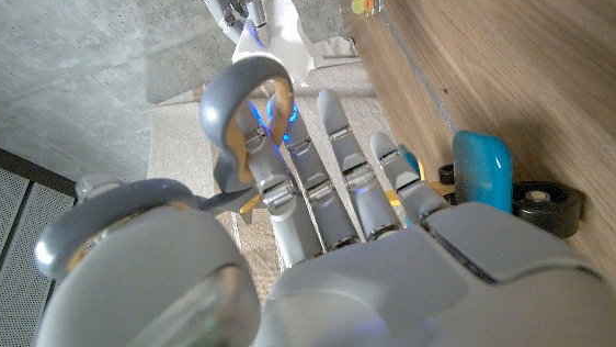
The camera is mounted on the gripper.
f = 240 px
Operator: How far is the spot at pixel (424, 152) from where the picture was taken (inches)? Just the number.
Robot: 21.0
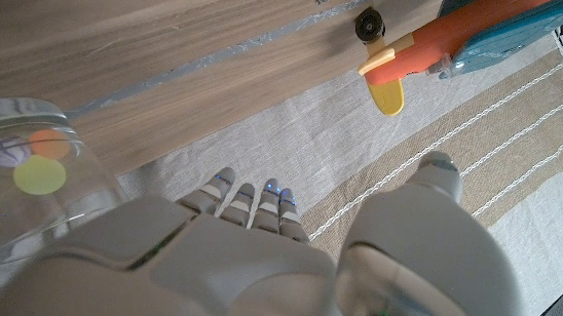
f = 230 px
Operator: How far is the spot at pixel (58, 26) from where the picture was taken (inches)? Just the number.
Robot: 6.7
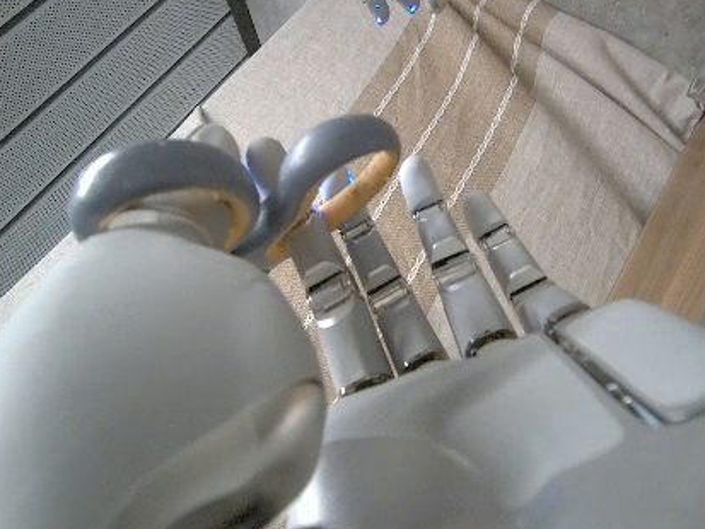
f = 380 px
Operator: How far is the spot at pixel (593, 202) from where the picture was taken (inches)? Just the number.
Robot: 25.7
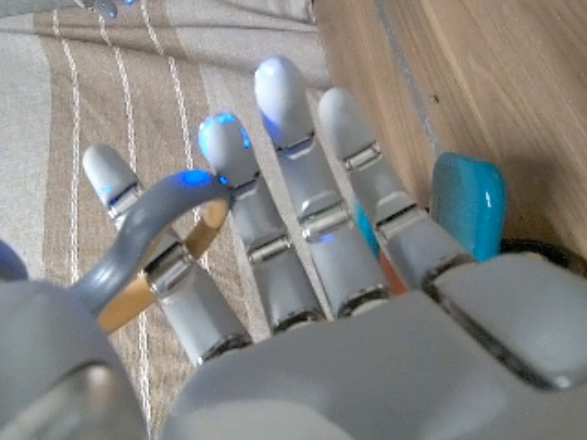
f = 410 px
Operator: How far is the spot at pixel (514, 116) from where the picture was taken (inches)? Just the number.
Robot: 14.1
